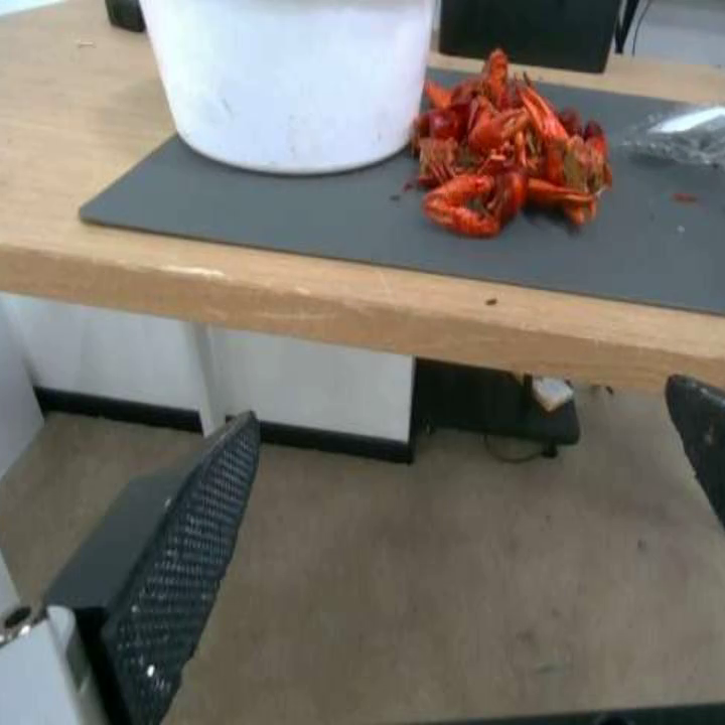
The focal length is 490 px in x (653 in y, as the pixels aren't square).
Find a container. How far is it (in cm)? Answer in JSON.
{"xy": [283, 87], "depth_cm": 29.4}
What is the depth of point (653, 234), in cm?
31.8
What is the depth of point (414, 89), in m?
0.35
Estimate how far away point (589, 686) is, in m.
0.90
